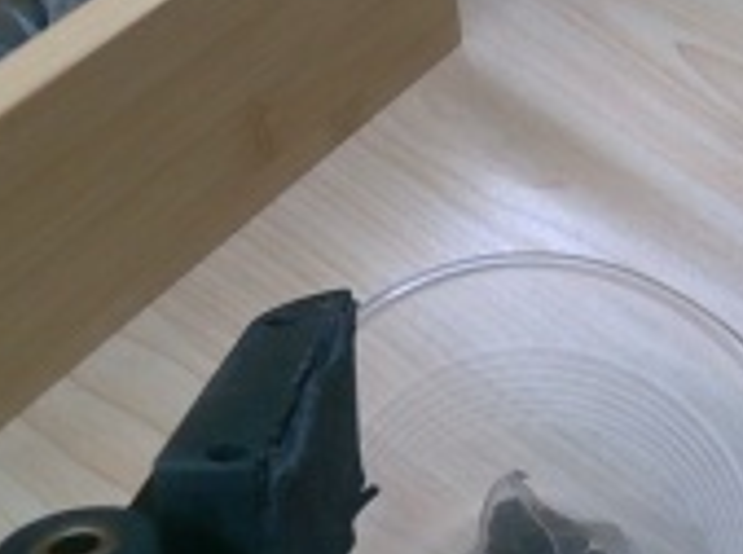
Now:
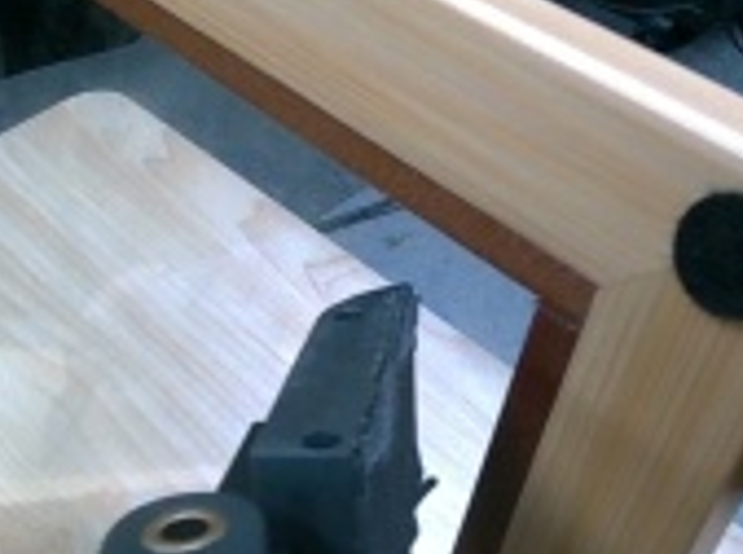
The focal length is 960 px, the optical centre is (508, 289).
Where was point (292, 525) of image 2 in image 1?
on the gripper
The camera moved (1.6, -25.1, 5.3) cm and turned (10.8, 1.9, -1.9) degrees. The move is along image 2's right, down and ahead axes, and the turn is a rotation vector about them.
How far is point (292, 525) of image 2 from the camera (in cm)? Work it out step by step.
In image 1: it moves with the camera, so can't triangulate
Depth by eye ≈ 7.2 cm
